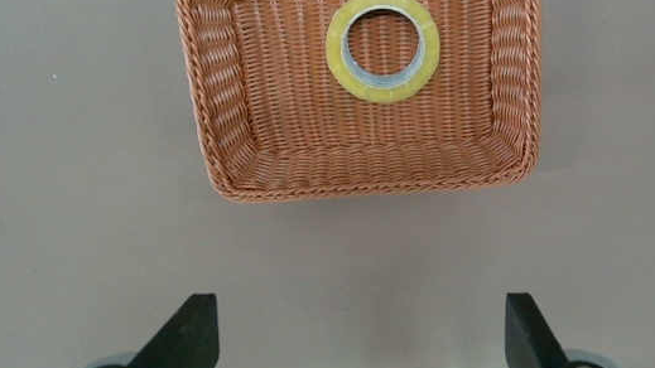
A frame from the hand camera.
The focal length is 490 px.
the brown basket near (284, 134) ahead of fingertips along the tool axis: 39.1 centimetres
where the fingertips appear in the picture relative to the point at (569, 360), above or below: above
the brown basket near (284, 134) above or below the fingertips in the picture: above
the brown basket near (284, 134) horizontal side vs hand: left
